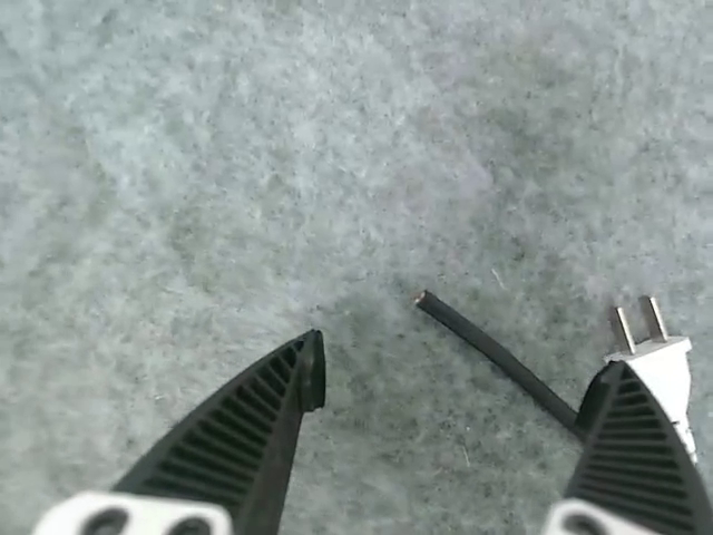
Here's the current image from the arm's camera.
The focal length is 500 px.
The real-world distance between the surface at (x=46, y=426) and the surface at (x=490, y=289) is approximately 0.130 m.
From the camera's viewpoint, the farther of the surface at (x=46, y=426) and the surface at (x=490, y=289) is the surface at (x=490, y=289).
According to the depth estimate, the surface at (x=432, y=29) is 0.165 m from the camera.
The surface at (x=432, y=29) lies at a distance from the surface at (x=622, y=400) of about 0.125 m.
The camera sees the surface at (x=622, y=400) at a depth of 0.104 m.
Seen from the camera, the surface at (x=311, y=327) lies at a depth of 0.146 m.
